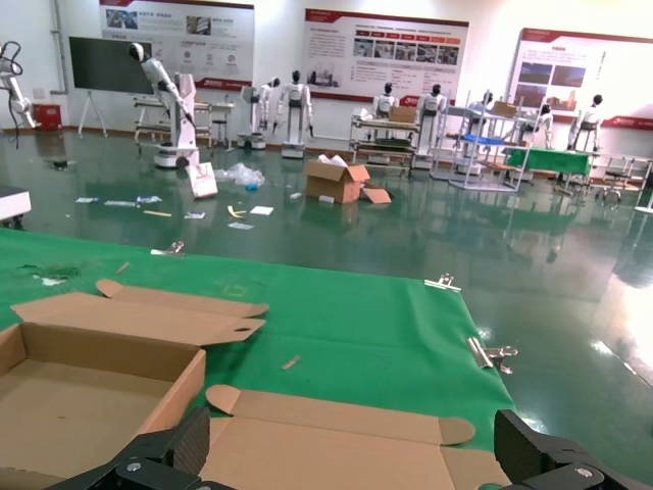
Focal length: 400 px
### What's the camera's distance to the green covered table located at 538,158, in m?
The camera is 5.851 m from the green covered table located at 538,158.

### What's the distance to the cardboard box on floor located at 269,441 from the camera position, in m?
About 0.419 m.

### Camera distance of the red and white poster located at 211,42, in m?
The camera is 6.846 m from the red and white poster located at 211,42.

